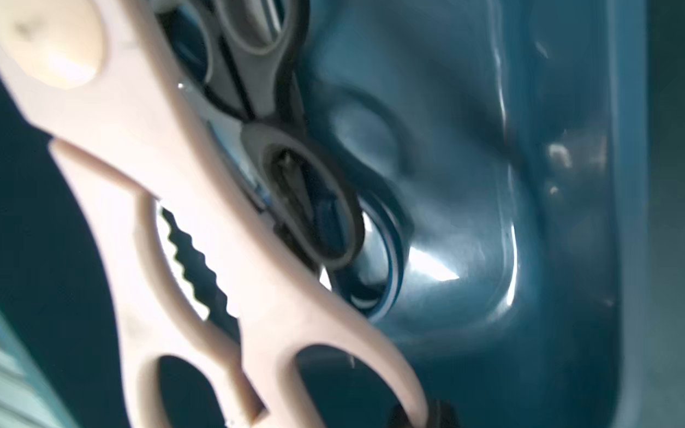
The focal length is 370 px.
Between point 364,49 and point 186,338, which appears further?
point 364,49

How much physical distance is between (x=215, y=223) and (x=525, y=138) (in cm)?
10.4

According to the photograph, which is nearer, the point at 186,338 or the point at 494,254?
the point at 186,338

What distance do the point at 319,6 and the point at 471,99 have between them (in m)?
0.059

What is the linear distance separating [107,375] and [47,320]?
0.023 meters

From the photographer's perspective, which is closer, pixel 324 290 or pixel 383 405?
pixel 324 290

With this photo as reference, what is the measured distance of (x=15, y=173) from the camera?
0.381ft

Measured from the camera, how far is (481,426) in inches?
4.96

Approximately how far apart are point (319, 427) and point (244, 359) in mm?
26

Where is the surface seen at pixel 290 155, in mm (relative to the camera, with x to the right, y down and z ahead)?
(-17, -19, 132)

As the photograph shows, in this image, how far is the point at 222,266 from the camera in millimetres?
75

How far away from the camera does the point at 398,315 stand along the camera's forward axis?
0.157m

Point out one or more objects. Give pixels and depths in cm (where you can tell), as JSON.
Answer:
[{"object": "blue storage box", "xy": [560, 299]}, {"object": "pale pink scissors", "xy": [141, 168], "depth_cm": 7.1}]

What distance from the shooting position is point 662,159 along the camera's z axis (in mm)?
113

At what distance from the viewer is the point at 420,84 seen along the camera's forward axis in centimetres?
12.6

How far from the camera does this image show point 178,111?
0.066 meters

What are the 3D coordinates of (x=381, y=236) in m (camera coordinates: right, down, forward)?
(0.016, 0.008, 0.144)

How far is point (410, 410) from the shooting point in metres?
0.081
